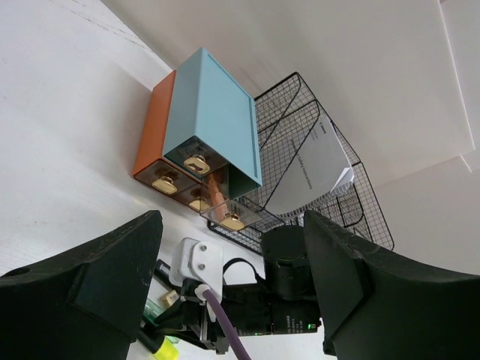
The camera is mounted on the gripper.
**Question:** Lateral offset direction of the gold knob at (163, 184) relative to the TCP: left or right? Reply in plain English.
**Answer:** Relative to my fingers, the gold knob at (163, 184) is on my left.

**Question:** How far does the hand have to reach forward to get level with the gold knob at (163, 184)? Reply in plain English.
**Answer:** The fingertips would draw even with the gold knob at (163, 184) after a forward move of 0.210 meters.

